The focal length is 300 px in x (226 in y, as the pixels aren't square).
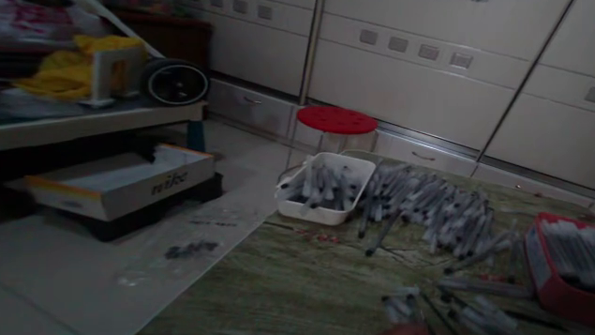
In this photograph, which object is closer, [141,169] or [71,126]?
[71,126]

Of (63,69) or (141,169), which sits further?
(141,169)

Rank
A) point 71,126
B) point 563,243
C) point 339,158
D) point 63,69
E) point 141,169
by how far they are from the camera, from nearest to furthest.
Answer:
point 563,243 → point 339,158 → point 71,126 → point 63,69 → point 141,169

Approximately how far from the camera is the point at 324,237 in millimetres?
501

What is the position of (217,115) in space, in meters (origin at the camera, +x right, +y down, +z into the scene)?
(-0.477, -0.454, 2.208)

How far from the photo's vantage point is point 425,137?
128.9 cm

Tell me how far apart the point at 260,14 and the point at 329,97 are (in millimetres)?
616

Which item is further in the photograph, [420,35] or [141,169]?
[141,169]

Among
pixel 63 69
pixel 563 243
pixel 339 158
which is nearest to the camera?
pixel 563 243

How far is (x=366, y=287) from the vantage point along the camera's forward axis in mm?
412

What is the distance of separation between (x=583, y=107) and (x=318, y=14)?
124.7cm

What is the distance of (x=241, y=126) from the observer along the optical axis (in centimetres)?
211.0

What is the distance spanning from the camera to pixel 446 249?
45.7 centimetres

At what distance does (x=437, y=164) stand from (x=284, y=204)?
100.0cm

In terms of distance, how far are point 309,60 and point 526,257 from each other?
1.45m

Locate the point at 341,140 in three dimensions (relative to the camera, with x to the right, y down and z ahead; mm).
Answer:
(210, -178, 1547)

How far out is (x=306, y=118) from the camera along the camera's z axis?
1209mm

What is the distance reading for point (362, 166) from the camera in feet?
2.03

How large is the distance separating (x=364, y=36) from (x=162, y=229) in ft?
4.04

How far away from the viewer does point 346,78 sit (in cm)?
142.6

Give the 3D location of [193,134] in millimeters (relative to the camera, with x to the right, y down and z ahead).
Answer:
(-391, -190, 1455)

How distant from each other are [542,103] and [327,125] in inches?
33.45

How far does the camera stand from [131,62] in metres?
1.19
